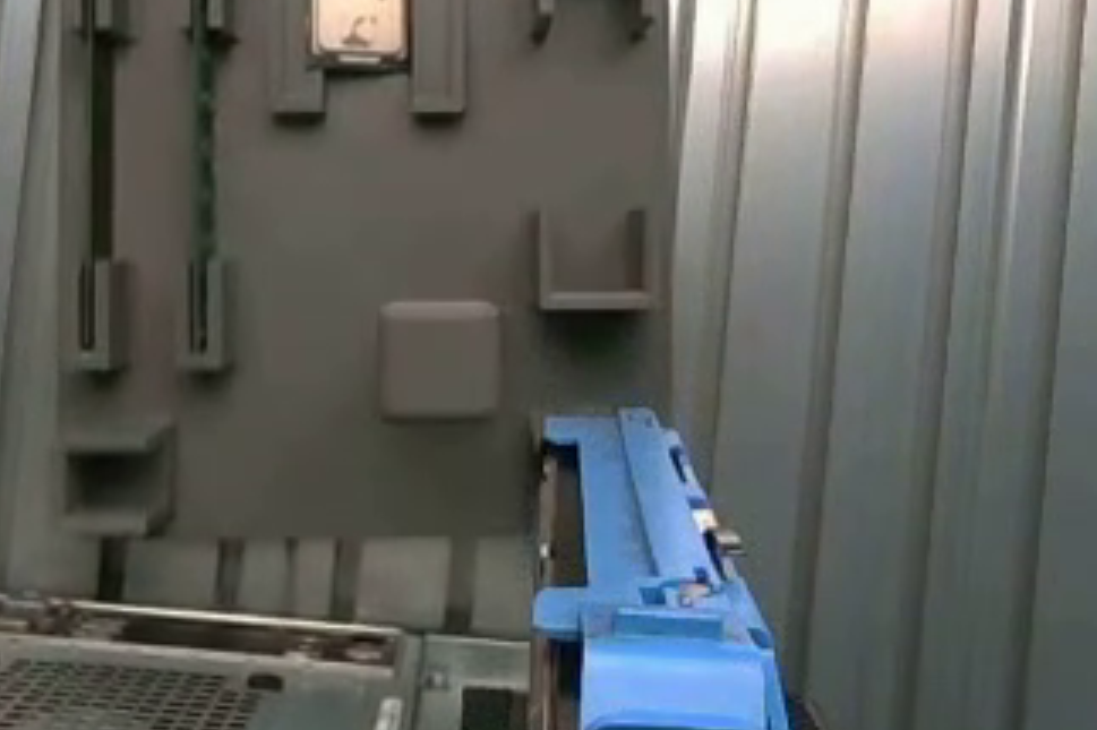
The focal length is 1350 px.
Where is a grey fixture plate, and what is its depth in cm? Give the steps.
Pixel: (365, 212)
Opposite edges: (62, 219), (670, 219)
Size in the image = 670 − 62 = 608 px
Physical size ≈ 20.4 cm
Depth = focal length × physical size ÷ size in the image = 1350 × 20.4 ÷ 608 = 45.3 cm
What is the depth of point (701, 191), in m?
0.47
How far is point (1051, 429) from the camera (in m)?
0.48
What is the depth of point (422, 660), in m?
0.44
